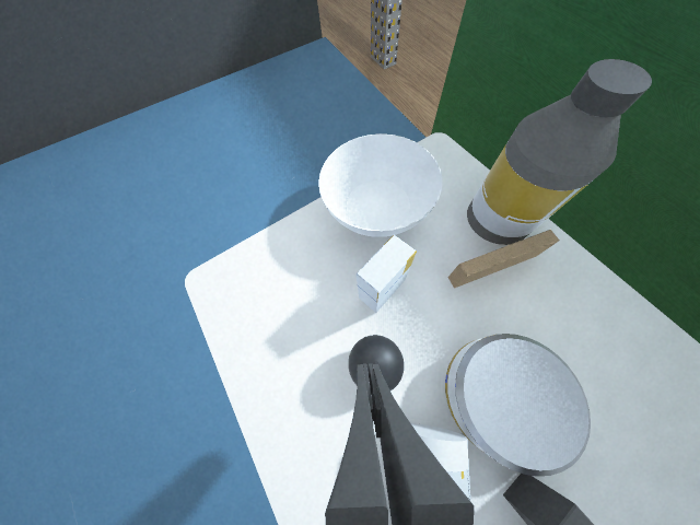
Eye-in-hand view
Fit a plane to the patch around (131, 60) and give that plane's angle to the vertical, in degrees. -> 0 deg
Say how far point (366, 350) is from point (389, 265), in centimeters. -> 6 cm
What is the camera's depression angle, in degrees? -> 66 deg
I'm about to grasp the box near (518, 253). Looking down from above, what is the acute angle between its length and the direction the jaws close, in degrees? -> 19 deg
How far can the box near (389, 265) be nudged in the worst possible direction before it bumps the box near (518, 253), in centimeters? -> 4 cm
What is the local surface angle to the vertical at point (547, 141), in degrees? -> 35 deg
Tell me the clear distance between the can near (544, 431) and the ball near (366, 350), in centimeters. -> 4 cm
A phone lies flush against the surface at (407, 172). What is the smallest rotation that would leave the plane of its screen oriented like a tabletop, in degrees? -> 55 deg
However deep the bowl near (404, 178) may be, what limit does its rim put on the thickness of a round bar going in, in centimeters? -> 11 cm
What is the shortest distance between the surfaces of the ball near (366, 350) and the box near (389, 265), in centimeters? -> 2 cm
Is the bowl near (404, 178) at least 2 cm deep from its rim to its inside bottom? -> yes
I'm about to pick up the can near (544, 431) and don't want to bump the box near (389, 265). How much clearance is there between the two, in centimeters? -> 7 cm
